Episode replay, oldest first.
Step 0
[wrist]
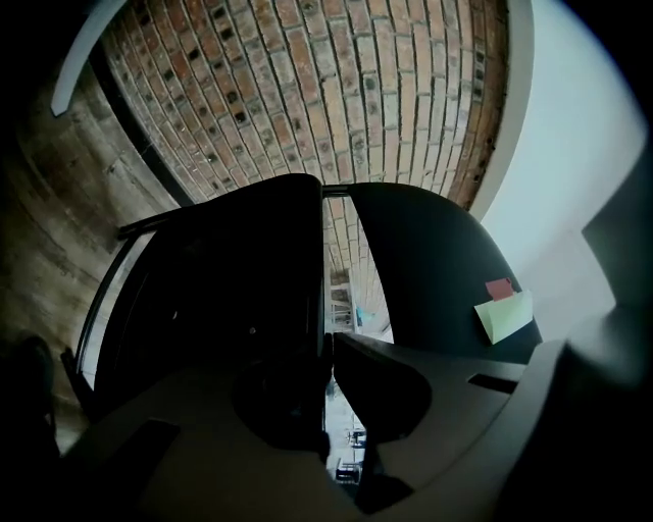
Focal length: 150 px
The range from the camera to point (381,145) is 43.9 cm.
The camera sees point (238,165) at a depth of 46.9 cm.
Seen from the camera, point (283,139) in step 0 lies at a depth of 41.5 cm.
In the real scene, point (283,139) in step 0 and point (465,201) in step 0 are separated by 87.7 cm, point to point.
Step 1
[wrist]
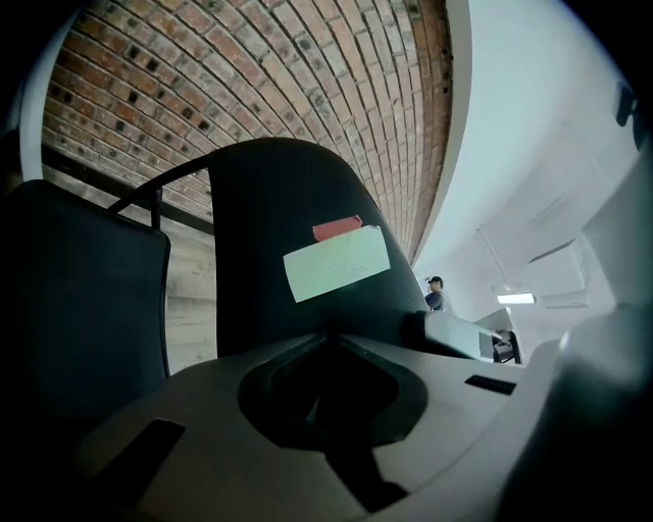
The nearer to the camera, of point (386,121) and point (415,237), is point (386,121).
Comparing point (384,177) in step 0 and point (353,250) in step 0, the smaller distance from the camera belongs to point (384,177) in step 0.
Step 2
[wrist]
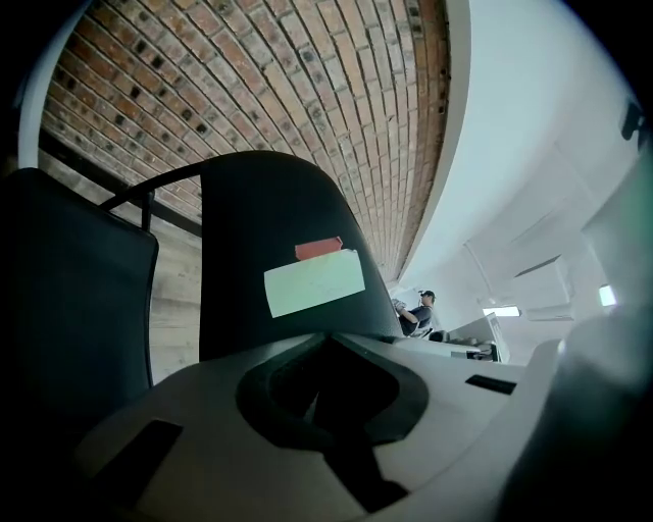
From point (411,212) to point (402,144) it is 69.0 cm.
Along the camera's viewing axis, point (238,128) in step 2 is 38.3 cm out.
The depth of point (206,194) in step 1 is 55.4 cm.
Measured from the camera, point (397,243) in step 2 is 167.8 cm away.
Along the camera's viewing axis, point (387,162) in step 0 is 49.0 cm out.
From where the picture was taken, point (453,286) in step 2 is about 313.6 cm away.
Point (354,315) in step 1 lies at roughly 10.2 cm from the camera.
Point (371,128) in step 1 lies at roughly 52.3 cm from the camera.
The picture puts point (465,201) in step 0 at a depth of 60.3 cm.
